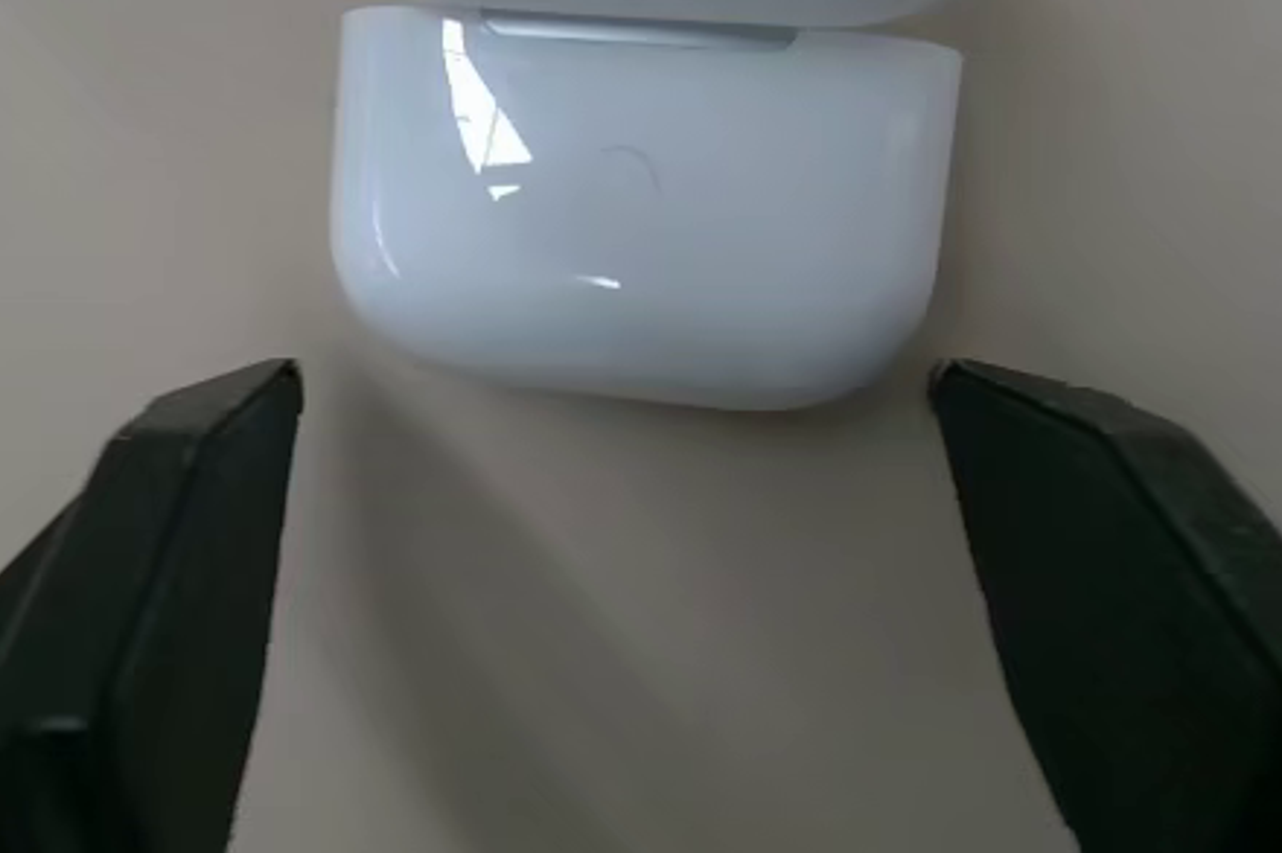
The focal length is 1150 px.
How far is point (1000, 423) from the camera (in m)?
0.091
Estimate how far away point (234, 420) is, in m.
0.090
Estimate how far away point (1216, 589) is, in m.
0.064
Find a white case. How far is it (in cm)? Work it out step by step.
Location: (639, 199)
Endpoints: (343, 53), (961, 65)
Size in pixels = √((961 − 343)² + (65 − 53)²) = 618 px
Actual size ≈ 4.7 cm
Distance from the camera = focal length × actual size / size in pixels = 1150 × 4.7 / 618 = 8.7 cm
